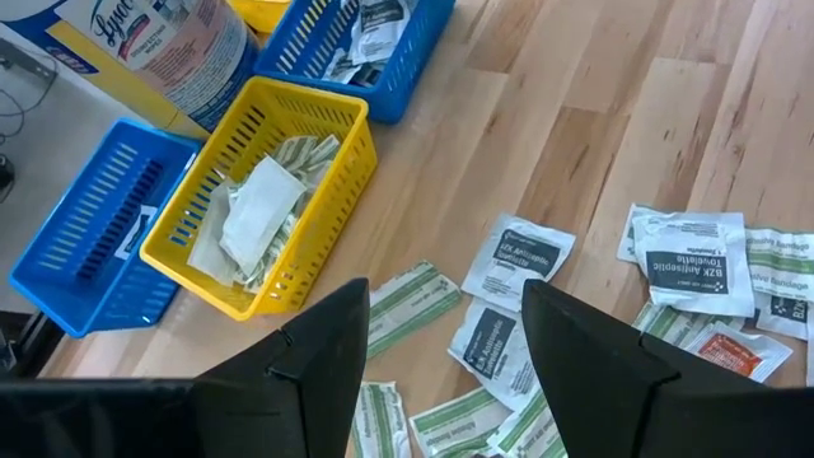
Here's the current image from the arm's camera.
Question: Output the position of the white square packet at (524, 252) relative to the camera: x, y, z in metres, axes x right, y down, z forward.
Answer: 0.069, 0.012, 0.247

